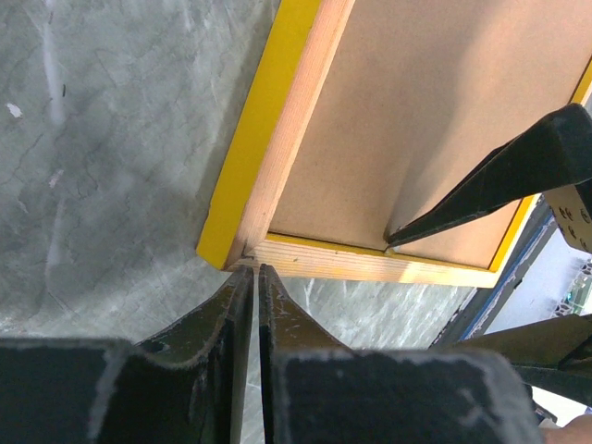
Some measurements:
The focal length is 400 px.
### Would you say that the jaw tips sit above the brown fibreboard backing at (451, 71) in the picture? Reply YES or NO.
NO

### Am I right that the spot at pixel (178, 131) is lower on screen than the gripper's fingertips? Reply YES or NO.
NO

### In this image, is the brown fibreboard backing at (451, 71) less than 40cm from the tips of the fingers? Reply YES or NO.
YES

